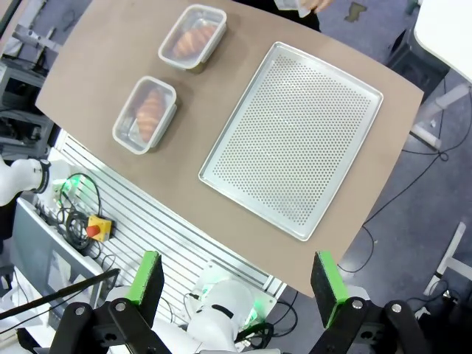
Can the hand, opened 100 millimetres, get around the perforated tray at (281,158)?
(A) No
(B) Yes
A
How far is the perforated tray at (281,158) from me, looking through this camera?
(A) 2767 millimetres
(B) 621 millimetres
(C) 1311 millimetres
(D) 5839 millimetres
B
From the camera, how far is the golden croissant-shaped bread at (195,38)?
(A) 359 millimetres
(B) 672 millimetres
B
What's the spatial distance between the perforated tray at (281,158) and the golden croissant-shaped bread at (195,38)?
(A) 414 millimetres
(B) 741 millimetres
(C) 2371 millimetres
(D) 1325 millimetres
A
